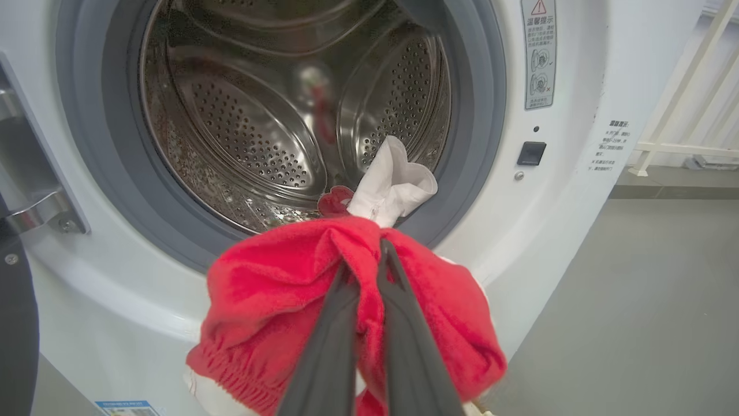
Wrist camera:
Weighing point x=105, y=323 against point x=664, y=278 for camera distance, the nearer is point x=105, y=323.
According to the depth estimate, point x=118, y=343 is 28.5cm from the camera.
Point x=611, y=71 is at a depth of 20.6cm.
